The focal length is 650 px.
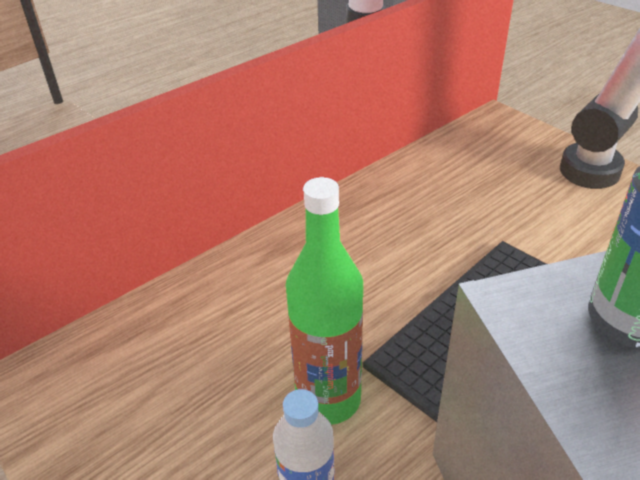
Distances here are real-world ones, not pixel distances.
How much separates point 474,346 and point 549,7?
135.02 inches

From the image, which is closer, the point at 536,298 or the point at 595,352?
the point at 595,352

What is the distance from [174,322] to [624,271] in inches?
22.71

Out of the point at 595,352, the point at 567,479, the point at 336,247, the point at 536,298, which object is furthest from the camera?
the point at 336,247

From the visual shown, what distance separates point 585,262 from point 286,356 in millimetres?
390

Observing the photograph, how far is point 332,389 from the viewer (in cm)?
68.1

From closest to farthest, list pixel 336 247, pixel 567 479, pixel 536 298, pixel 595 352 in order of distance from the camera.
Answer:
1. pixel 567 479
2. pixel 595 352
3. pixel 536 298
4. pixel 336 247

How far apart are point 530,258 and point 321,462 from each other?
46.1 cm

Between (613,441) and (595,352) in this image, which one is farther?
(595,352)

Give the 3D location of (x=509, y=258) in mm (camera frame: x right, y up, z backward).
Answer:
(262, -26, -894)

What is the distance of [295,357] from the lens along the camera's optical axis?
0.674 metres

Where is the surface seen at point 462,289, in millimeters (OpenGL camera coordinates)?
(114, -40, -519)

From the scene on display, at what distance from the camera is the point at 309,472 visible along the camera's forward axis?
0.580 metres

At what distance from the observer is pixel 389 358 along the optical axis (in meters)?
0.770

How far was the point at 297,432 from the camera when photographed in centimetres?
56.0

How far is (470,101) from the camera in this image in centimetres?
121.1

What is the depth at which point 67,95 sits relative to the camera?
9.487 ft

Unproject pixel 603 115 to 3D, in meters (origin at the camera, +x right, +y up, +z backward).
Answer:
(0.420, 0.184, -0.957)

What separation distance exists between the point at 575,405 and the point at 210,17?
3.434 meters

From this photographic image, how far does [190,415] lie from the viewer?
2.422 ft

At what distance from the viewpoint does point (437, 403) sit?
0.721 meters

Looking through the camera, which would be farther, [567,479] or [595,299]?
[595,299]

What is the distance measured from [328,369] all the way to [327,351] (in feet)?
0.094
